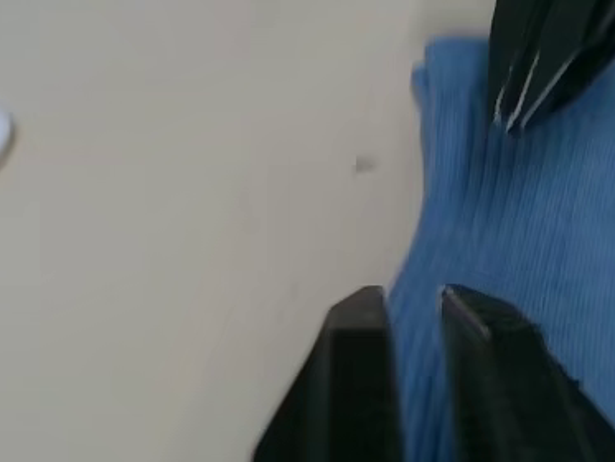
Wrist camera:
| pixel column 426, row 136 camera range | 7.4 inches |
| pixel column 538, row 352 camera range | 2.9 inches |
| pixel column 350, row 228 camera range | 7.0 inches |
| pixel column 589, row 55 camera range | 4.9 inches |
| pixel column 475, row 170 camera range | 6.5 inches |
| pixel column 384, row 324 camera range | 3.1 inches |
